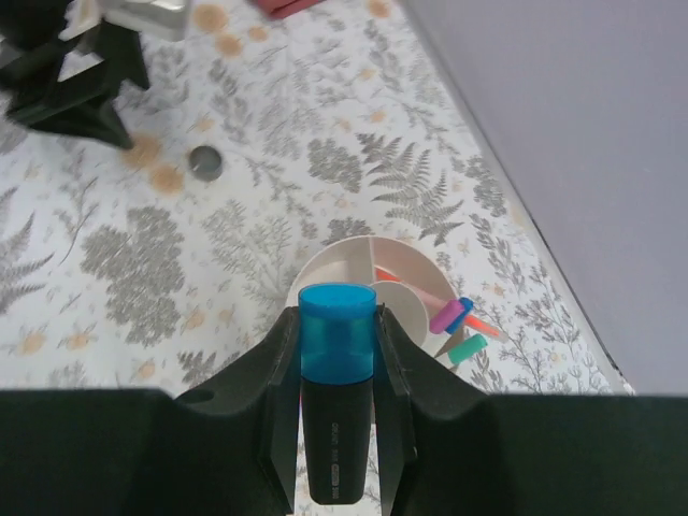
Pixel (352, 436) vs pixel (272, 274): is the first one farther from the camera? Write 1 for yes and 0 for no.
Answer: 0
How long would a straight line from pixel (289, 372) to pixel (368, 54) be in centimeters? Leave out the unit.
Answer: 50.9
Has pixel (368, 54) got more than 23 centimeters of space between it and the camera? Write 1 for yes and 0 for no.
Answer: 1
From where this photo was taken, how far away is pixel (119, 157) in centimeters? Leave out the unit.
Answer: 40.9
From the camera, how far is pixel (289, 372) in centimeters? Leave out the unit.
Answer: 9.2
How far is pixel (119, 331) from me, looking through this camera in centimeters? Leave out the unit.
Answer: 37.0
